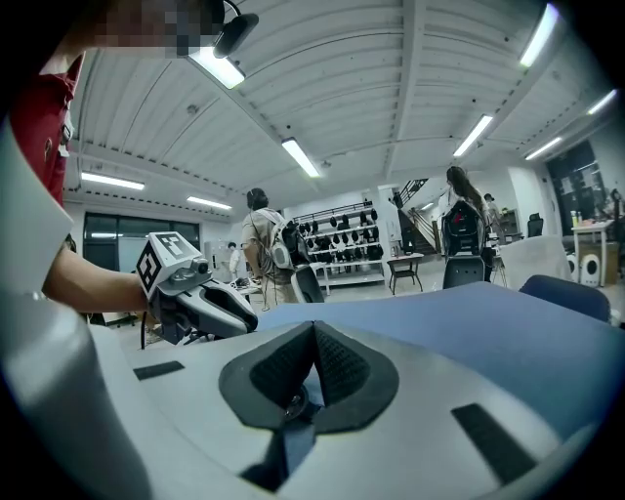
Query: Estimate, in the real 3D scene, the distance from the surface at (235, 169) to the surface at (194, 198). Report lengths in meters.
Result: The distance from the surface at (235, 169) to the surface at (194, 198) is 1.18 metres.
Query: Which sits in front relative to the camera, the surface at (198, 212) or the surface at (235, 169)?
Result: Checking the surface at (198, 212) against the surface at (235, 169), the one with less depth is the surface at (235, 169).
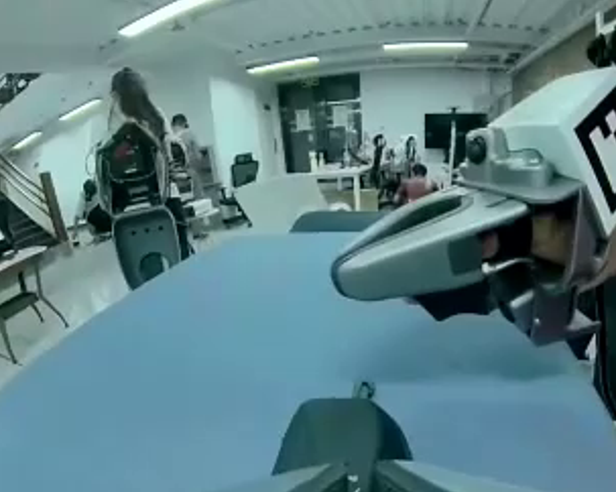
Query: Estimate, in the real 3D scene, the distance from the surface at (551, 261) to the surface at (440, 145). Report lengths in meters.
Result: The distance from the surface at (551, 261) to the surface at (440, 145) is 6.06 metres.
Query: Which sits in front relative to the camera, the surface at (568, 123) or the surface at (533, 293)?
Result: Checking the surface at (568, 123) against the surface at (533, 293), the one with less depth is the surface at (568, 123).
